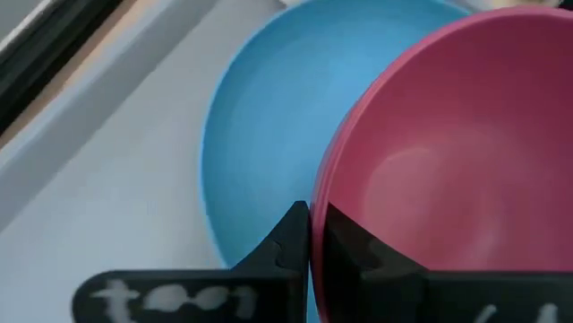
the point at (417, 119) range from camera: 12 cm
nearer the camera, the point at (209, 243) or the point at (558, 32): the point at (558, 32)
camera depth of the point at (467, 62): 11 cm
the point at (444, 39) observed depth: 9 cm
